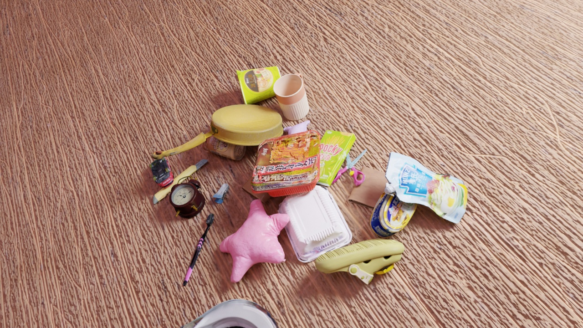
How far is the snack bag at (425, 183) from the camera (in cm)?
91.5
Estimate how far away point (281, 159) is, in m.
0.961
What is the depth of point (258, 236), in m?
0.919
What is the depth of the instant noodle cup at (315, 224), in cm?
97.4
